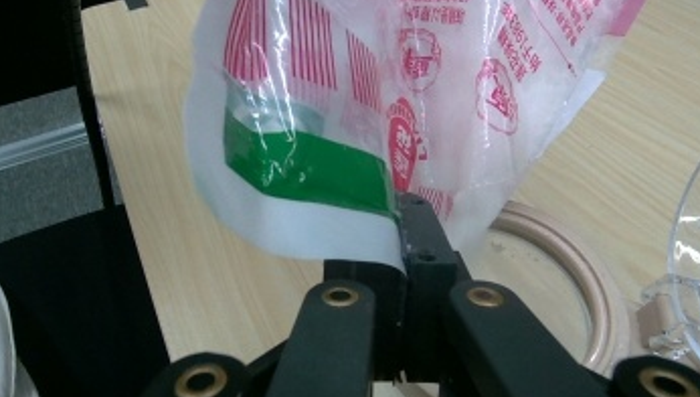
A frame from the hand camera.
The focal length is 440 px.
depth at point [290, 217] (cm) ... 8.9
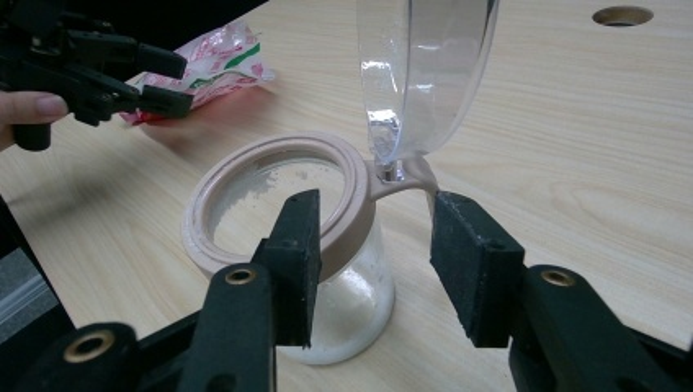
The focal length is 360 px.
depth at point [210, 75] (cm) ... 32.4
